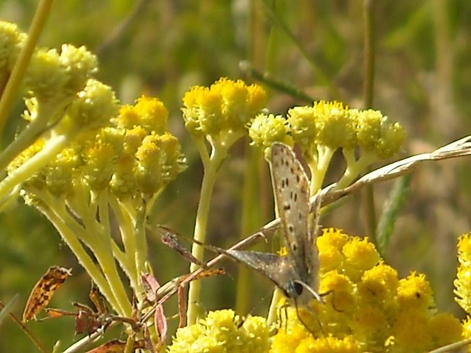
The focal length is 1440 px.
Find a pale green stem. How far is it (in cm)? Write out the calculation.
Position in the image: (203, 221)
Edge pixels: (188, 324), (214, 146)
Apparent size = √((214 - 188)² + (324 - 146)²) = 180 px
True size ≈ 2.2 cm
Depth = focal length × true size / apparent size = 1440 × 2.2 / 180 = 17.6 cm
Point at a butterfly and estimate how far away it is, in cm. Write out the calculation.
Position in the image: (294, 230)
Edge pixels: (286, 145), (296, 306)
Apparent size = √((296 - 286)² + (306 - 145)²) = 161 px
True size ≈ 1.7 cm
Depth = focal length × true size / apparent size = 1440 × 1.7 / 161 = 15.2 cm
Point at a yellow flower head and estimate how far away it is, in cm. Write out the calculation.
Position in the image: (222, 335)
Edge pixels: (174, 337), (267, 331)
Apparent size = √((267 - 174)² + (337 - 331)²) = 93 px
True size ≈ 1.0 cm
Depth = focal length × true size / apparent size = 1440 × 1.0 / 93 = 15.5 cm
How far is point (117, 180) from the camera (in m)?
0.170
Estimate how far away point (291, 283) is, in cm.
15.7
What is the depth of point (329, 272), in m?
0.166
